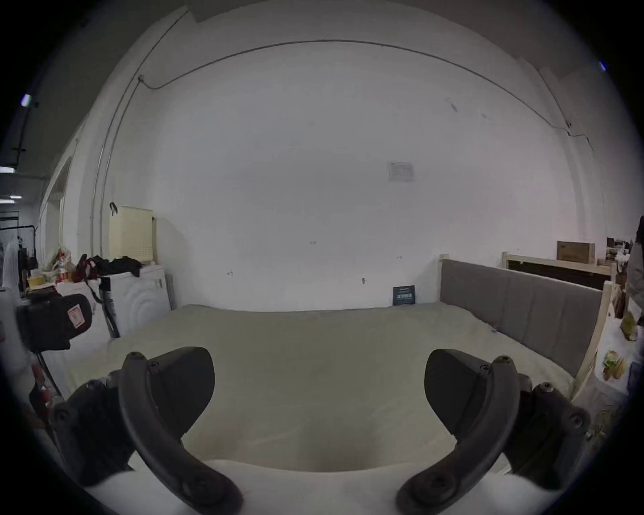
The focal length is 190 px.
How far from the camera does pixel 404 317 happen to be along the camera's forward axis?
101.1cm

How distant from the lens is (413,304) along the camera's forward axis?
1.26 m

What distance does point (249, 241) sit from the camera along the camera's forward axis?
1.29 m

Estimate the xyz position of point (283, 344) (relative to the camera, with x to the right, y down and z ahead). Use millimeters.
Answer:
(-174, 394, 803)

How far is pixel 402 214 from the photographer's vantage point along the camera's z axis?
126.4 centimetres

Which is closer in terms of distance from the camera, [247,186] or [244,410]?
[244,410]

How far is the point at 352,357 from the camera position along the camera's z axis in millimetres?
677

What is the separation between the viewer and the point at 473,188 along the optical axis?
1.23 metres

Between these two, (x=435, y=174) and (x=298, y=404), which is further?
(x=435, y=174)

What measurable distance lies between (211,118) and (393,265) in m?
1.99

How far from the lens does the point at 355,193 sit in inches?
49.62

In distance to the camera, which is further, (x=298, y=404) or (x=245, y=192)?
(x=245, y=192)

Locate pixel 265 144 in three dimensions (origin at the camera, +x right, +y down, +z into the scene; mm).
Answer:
(-430, -860, 1245)

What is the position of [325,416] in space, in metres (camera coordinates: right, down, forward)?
(0.010, 0.424, 0.394)

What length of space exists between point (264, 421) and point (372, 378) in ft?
1.21

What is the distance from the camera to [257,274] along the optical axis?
1.31 m

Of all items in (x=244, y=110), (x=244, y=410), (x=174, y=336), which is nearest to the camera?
(x=244, y=410)

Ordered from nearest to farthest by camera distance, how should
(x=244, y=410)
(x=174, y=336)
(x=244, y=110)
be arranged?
1. (x=244, y=410)
2. (x=174, y=336)
3. (x=244, y=110)

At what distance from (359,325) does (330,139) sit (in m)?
1.27

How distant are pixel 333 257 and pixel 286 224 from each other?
39.3cm

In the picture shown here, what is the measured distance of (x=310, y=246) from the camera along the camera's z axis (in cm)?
128.9

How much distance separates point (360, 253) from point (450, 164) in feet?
3.62

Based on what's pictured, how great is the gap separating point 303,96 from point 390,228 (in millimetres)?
1302
